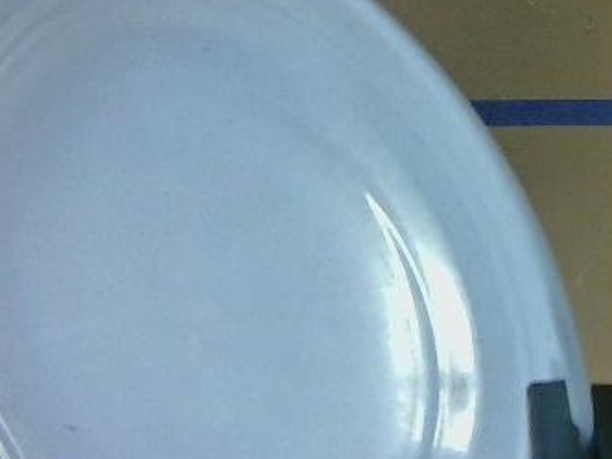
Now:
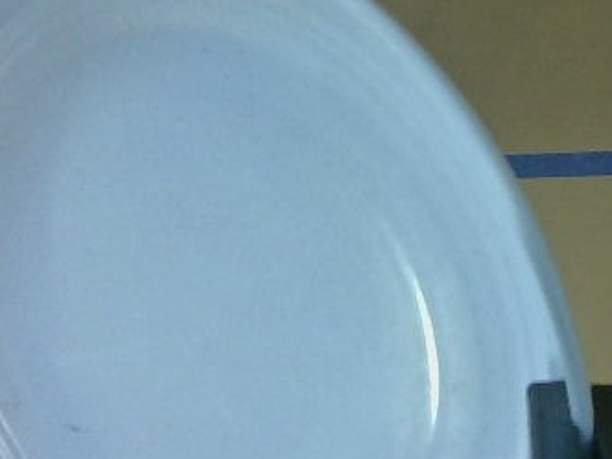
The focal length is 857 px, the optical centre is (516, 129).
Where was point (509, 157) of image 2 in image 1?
hidden
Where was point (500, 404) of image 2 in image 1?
moved
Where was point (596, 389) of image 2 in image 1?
on the gripper
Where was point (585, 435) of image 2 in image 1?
on the gripper
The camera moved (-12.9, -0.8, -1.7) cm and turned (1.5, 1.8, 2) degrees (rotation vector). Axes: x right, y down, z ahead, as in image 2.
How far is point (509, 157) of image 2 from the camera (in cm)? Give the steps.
Same point in image 1: hidden, so can't triangulate
Depth: about 33.8 cm
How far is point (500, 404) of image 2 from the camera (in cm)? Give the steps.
Same point in image 1: it moved, so can't triangulate
Depth: about 18.3 cm
